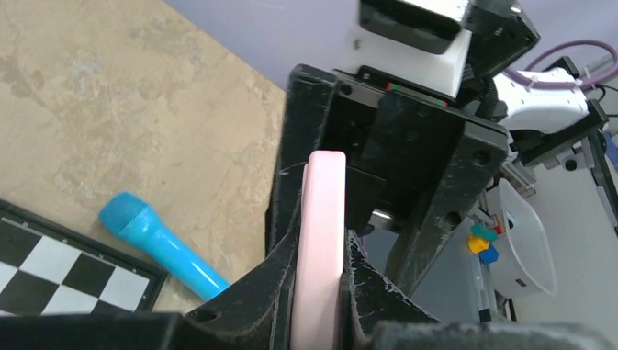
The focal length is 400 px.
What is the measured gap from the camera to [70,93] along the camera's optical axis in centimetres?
50.2

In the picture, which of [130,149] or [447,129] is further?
[130,149]

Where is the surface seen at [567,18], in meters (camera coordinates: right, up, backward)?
(0.427, 0.258, -0.608)

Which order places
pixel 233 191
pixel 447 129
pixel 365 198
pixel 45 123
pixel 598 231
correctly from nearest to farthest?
pixel 447 129, pixel 365 198, pixel 45 123, pixel 233 191, pixel 598 231

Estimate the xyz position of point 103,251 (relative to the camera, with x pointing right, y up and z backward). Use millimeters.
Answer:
(-208, -78, -421)

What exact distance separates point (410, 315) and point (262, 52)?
29.15 inches

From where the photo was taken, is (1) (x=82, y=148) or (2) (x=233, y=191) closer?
(1) (x=82, y=148)

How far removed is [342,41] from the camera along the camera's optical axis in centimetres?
71.6

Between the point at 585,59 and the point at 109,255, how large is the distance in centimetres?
77.4

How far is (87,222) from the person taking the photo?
1.460 feet

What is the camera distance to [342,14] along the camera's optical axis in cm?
67.8

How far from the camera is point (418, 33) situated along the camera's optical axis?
0.532 ft

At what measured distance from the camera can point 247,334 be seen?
4.4cm

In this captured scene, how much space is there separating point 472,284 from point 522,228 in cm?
57.3

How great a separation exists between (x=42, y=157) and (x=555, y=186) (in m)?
2.970

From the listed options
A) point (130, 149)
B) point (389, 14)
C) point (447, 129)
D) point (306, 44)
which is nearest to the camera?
point (389, 14)

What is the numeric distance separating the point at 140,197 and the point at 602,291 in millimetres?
2552

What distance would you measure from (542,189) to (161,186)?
285.4 centimetres

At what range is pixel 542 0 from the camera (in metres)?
0.595

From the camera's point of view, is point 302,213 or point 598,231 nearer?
point 302,213

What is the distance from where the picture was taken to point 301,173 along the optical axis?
184 mm

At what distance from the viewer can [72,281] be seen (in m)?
0.392

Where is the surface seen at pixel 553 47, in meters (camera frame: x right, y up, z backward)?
(0.425, 0.222, -0.642)
